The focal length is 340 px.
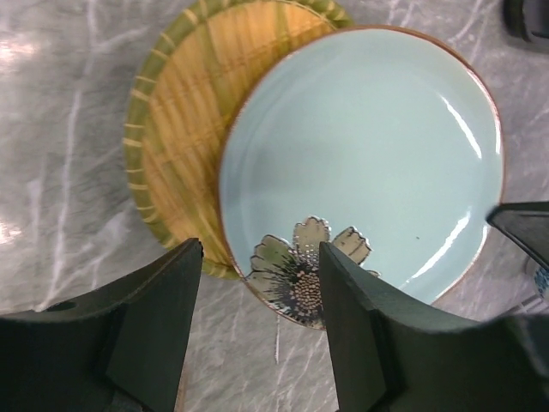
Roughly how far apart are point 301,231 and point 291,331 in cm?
12.7

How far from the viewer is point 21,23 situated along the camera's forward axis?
0.485ft

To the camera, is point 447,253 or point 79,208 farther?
point 447,253

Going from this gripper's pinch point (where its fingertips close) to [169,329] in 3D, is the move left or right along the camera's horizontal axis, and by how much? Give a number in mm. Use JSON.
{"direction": "left", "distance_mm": 27}

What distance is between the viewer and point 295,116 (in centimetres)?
19.8

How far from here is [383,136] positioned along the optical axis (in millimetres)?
211

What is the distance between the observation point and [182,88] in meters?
0.170

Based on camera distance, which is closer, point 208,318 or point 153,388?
point 153,388

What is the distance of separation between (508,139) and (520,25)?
0.129 metres

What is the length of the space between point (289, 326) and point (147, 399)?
0.219 m

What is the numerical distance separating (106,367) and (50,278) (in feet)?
0.491

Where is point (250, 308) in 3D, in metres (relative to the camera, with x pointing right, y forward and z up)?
(-0.018, 0.265, -0.079)

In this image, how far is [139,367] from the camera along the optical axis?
83mm

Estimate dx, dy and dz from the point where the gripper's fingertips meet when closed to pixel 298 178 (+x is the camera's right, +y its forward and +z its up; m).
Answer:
(0.021, 0.059, 0.036)

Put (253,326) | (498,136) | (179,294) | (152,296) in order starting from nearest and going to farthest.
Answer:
(152,296), (179,294), (498,136), (253,326)

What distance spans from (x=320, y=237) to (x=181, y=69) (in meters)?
0.126

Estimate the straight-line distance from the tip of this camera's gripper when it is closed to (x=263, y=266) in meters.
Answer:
0.067

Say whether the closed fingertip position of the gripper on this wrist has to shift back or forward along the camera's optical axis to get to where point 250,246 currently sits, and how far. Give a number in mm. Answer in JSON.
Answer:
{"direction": "forward", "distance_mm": 59}

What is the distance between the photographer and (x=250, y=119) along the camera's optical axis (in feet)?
0.618

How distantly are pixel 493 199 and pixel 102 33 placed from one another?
0.262 metres

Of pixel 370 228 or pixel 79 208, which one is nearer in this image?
pixel 79 208

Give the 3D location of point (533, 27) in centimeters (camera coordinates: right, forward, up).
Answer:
(26.6, 34.0, 18.4)

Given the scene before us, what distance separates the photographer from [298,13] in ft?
0.603

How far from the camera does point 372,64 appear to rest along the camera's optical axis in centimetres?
19.3

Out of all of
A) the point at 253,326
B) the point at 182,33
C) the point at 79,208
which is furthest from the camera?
the point at 253,326

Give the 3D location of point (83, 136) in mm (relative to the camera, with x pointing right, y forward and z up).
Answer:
(-98, 173, 37)

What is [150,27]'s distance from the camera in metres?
0.173
